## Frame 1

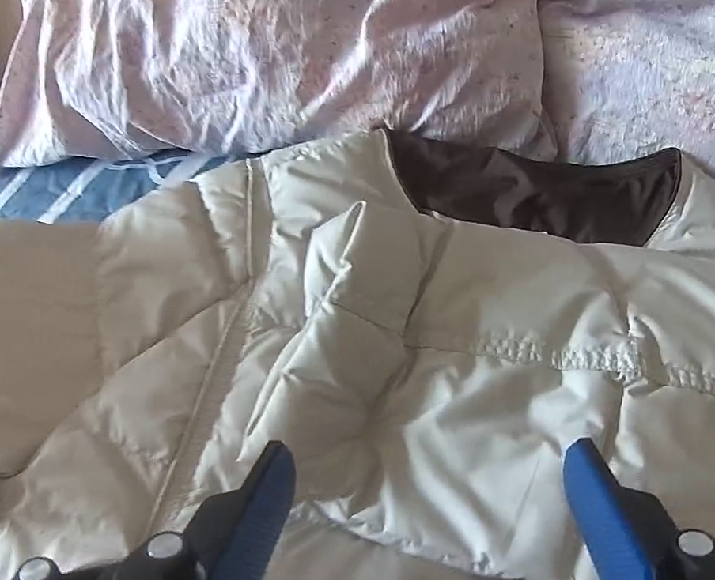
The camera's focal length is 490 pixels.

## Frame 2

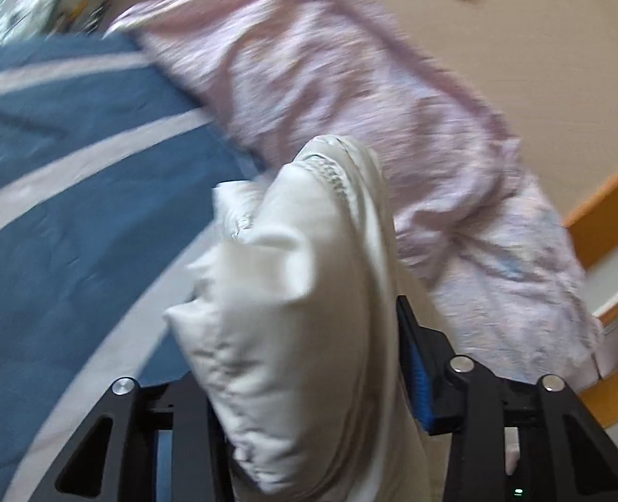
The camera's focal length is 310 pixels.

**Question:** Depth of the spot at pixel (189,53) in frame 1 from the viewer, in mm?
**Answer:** 331 millimetres

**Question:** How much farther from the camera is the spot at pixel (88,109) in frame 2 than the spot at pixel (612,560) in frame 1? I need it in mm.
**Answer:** 167 millimetres

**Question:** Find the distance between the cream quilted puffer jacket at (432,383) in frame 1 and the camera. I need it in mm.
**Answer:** 185 millimetres

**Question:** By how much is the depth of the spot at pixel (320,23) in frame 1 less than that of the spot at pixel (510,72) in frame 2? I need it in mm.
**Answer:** 131 millimetres

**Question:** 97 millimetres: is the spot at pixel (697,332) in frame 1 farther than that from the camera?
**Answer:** yep

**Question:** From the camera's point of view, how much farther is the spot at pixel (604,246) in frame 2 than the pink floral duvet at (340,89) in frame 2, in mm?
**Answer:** 129 millimetres

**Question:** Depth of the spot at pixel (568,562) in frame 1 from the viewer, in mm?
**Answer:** 134 millimetres

